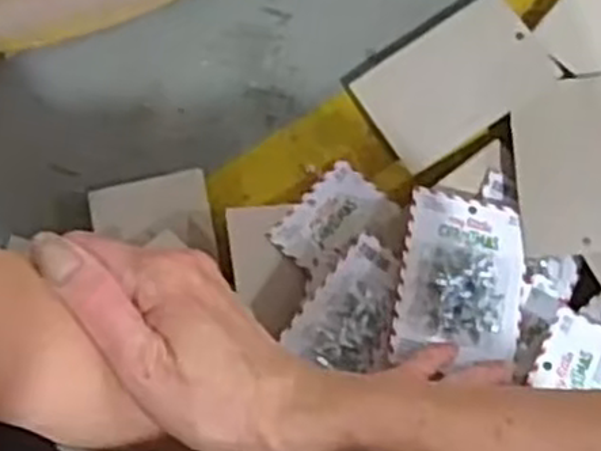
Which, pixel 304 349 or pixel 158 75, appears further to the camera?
pixel 158 75

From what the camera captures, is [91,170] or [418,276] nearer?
[418,276]

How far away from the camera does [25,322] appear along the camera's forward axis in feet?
1.049

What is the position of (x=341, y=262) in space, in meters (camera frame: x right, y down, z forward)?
(0.027, 0.024, 0.605)

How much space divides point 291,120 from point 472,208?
158mm

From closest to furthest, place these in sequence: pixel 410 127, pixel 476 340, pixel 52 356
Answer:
1. pixel 52 356
2. pixel 476 340
3. pixel 410 127

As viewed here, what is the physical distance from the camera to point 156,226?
2.174ft

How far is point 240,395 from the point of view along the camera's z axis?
1.115 ft

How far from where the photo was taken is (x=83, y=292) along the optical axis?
0.346 metres

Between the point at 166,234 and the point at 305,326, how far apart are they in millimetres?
132

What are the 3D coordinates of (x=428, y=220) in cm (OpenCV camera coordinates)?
(8.3, -0.3, 60.6)

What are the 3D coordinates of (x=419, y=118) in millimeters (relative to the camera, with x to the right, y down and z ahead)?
(84, -75, 658)

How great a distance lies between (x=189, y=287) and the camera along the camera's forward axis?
1.154 feet

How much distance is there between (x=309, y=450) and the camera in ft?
1.104

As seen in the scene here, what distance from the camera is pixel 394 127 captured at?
0.660m

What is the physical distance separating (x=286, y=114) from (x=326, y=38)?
62 mm

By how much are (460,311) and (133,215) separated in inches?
9.51

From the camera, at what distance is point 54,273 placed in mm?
345

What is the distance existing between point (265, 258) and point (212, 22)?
7.34 inches

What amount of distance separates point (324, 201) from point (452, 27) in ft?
0.515

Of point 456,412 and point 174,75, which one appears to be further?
point 174,75

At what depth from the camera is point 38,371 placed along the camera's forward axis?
0.329 metres

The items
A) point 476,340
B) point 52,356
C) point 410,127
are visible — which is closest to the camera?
point 52,356
